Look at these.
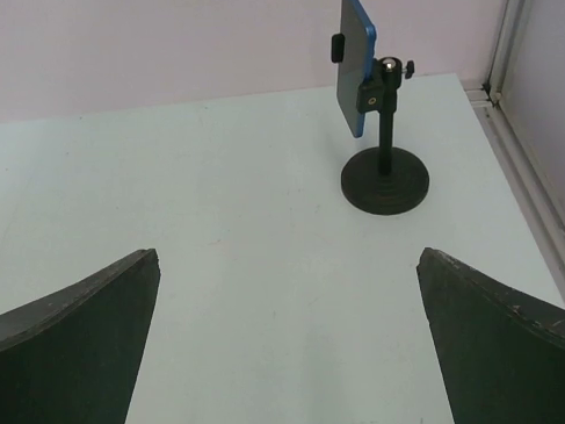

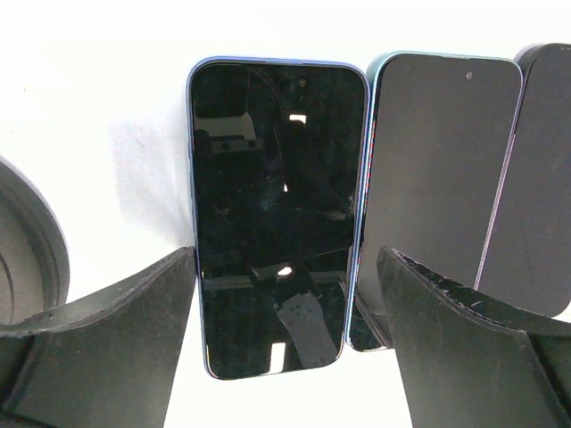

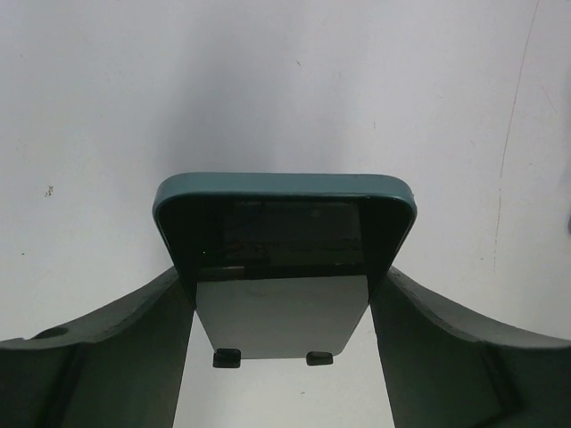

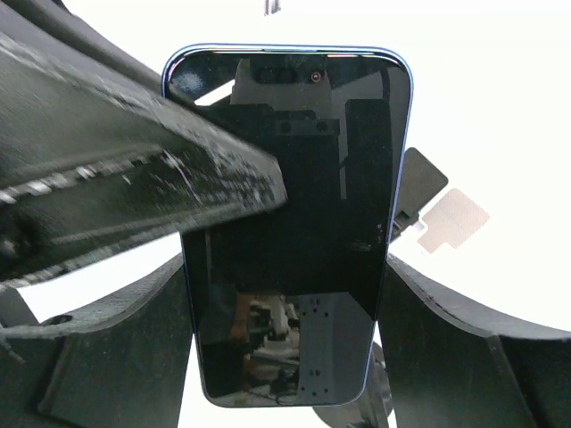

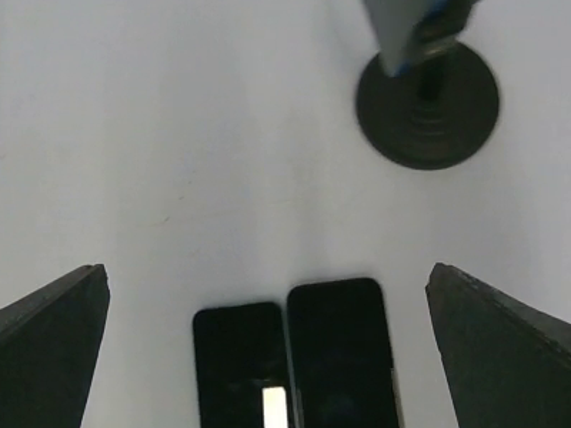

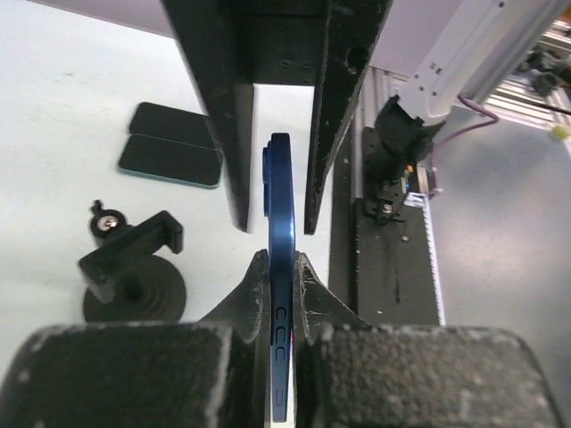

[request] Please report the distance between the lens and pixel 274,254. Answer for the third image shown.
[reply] 0.106 metres
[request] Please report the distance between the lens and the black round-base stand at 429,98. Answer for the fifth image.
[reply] 0.425 metres
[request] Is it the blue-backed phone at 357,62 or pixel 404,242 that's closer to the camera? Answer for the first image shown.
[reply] The blue-backed phone at 357,62
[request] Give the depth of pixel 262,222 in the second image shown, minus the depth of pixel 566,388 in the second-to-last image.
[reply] 0.064 metres
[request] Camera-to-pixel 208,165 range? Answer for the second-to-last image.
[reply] 0.450 metres
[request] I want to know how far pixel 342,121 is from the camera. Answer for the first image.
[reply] 0.669 metres
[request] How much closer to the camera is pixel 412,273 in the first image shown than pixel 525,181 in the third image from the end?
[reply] 0.093 metres
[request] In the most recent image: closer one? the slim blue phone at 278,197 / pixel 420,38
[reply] The slim blue phone at 278,197
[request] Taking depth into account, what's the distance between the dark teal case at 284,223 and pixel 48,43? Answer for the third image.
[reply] 0.251 metres
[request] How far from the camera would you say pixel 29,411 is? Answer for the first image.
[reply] 0.079 metres
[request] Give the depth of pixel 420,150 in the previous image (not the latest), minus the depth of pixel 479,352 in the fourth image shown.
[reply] 0.361 metres
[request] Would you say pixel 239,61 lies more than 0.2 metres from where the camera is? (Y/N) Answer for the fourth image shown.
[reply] N
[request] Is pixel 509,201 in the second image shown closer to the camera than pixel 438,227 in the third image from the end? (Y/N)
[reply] Y
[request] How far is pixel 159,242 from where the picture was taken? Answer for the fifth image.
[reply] 0.438 metres
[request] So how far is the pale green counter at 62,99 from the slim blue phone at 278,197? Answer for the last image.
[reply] 0.596 metres
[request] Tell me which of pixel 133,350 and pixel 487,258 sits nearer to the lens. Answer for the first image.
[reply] Pixel 133,350
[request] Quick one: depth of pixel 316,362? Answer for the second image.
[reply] 0.177 metres
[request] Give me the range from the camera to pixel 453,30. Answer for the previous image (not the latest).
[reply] 0.270 metres
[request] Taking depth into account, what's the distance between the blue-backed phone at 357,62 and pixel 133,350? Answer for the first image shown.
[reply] 0.364 metres
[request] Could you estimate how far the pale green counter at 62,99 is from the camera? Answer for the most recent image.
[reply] 0.555 metres
